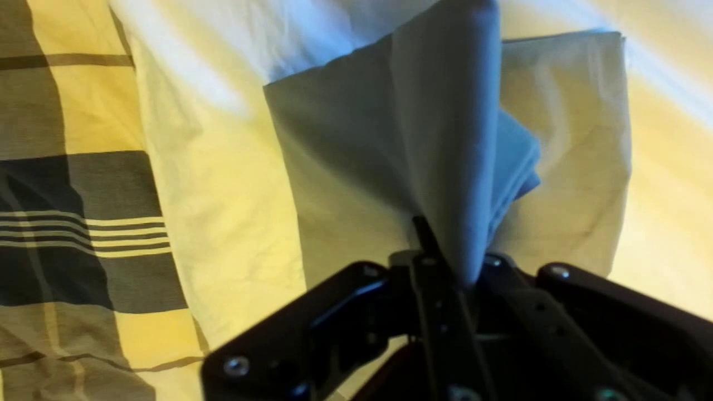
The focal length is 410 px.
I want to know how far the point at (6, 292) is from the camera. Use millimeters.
408mm.
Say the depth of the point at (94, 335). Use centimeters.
42.2cm.
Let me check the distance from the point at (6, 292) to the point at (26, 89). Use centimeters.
20.8cm.
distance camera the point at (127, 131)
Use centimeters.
35.5cm.
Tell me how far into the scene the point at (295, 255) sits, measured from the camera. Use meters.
0.330m.
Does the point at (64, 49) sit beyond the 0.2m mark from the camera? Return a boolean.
True
